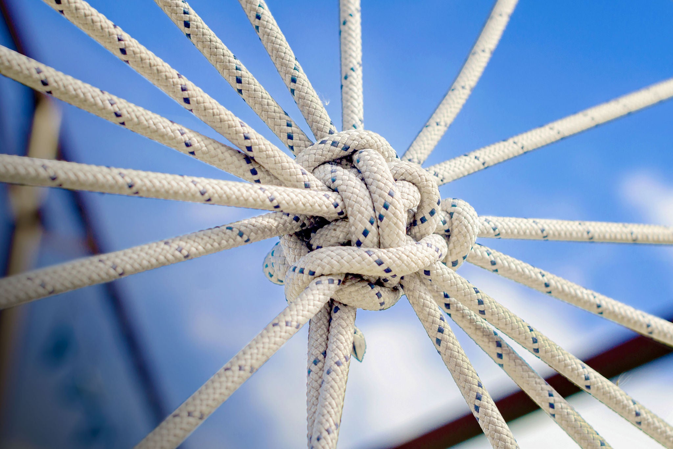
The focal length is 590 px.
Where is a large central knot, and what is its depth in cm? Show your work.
Position in the image: (365, 224)
Edges: (334, 298), (396, 155)
Apparent size = sqrt((396 - 334)^2 + (298 - 155)^2) = 156 px
Actual size: about 7.0 cm
Depth = focal length * actual size / apparent size = 590 * 7.0 / 156 = 26.5 cm
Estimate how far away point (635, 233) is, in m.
0.324
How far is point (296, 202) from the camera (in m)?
0.246
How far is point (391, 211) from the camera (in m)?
0.255
